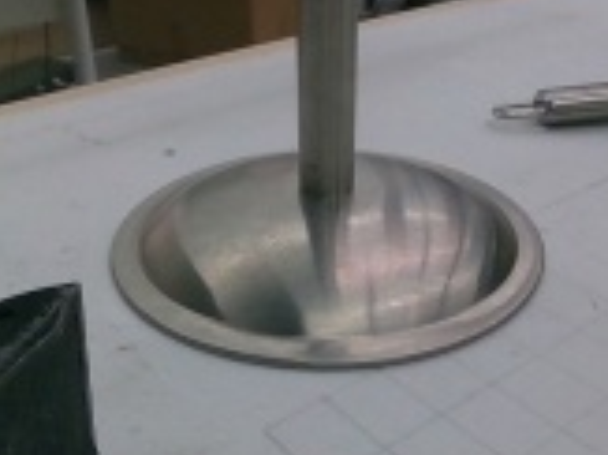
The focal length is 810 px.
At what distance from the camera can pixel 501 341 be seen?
24.2 cm

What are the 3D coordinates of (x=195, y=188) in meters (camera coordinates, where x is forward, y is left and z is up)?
(0.315, 0.042, 0.015)

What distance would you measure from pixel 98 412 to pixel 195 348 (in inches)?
1.46

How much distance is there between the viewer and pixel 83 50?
192.9 cm

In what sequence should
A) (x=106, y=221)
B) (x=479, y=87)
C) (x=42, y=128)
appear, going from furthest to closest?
(x=479, y=87), (x=42, y=128), (x=106, y=221)

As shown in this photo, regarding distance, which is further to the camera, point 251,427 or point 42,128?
point 42,128

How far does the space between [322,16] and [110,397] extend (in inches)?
5.12

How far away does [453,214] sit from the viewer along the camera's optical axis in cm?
29.9

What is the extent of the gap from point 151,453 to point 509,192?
0.657ft

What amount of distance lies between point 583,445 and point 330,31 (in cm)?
14.2

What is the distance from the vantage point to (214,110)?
0.430 metres

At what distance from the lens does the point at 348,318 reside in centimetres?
24.4

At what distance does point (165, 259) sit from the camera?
27.4cm

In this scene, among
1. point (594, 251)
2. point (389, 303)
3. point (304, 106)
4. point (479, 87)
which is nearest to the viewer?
point (389, 303)

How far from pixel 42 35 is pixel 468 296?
2.276 meters

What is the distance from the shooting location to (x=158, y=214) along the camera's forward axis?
0.301 metres

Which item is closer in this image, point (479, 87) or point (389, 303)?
point (389, 303)

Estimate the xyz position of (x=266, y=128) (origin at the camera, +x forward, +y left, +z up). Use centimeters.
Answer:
(40.8, 1.8, 4.8)

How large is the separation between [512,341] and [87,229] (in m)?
0.164

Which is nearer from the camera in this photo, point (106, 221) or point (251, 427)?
point (251, 427)

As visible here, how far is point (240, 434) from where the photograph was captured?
0.206 meters

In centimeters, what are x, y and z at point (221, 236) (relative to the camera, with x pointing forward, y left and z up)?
(28.2, 2.8, -0.4)

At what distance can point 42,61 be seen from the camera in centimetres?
230.4
